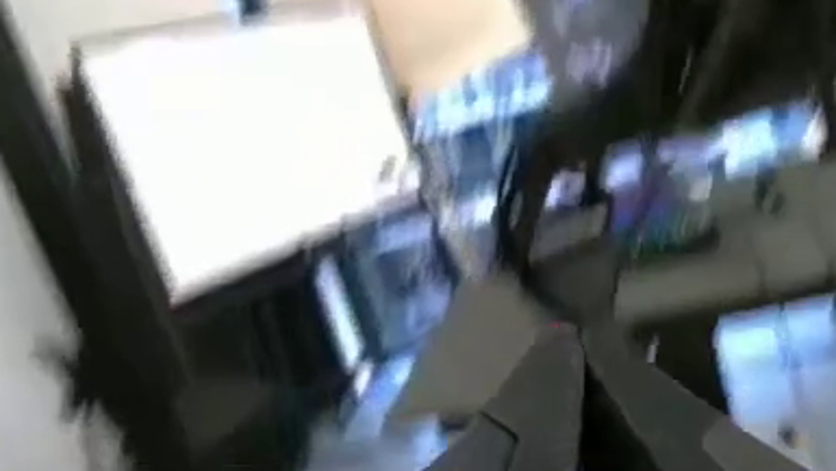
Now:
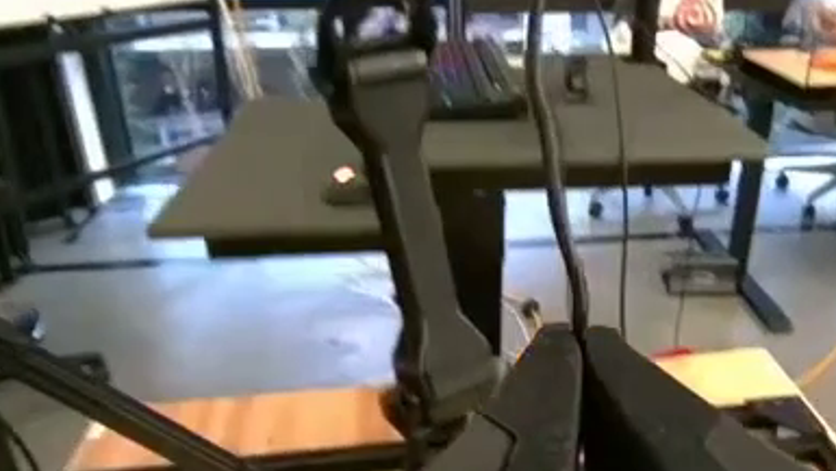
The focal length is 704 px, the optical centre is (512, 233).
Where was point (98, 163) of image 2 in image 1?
[354, 359]
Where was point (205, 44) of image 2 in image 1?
[428, 237]
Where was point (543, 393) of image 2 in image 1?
on the gripper
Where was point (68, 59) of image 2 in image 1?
[322, 272]
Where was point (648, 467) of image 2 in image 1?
on the gripper
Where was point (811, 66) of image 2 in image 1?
out of view
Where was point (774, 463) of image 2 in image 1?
on the gripper
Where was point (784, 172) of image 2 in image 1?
out of view
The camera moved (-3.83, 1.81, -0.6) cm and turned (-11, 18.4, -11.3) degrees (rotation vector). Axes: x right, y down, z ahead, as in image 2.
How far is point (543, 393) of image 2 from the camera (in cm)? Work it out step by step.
Same point in image 1: it moves with the camera, so can't triangulate
Estimated depth ≈ 8.0 cm
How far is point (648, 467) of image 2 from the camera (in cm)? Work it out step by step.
Same point in image 1: it moves with the camera, so can't triangulate
Estimated depth ≈ 6.8 cm
